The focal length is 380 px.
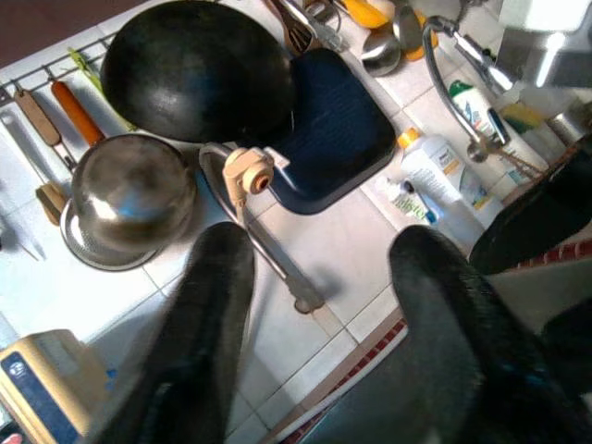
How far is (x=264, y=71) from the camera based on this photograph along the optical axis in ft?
1.835

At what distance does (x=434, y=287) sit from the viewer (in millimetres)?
77

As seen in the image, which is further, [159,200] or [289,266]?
[289,266]

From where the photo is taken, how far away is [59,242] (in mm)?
568

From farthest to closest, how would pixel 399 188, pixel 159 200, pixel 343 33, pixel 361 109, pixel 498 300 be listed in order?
pixel 343 33
pixel 361 109
pixel 399 188
pixel 159 200
pixel 498 300

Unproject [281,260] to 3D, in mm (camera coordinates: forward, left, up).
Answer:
(618, 28, -65)

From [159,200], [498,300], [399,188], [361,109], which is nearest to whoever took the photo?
[498,300]

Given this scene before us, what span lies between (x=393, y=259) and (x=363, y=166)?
1.905 feet

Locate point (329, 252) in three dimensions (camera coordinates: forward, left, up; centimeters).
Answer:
(63.8, -5.3, -5.5)

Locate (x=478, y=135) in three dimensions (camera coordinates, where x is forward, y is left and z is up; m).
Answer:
(0.725, -0.351, 0.167)

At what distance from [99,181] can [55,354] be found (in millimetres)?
210

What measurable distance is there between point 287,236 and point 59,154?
14.81 inches

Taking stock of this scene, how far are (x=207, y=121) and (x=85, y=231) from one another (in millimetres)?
226

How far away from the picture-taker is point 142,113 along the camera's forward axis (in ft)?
1.701

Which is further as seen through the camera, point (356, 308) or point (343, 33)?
point (343, 33)

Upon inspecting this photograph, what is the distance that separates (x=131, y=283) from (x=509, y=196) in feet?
2.277

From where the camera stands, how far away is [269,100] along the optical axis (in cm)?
57.4

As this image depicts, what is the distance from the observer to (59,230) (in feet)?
1.876

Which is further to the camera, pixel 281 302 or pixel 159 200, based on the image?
pixel 281 302

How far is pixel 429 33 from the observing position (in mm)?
656

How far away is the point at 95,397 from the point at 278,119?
0.446m

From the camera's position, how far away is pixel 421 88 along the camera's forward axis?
2.531 ft

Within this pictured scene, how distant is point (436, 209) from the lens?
58.6 centimetres
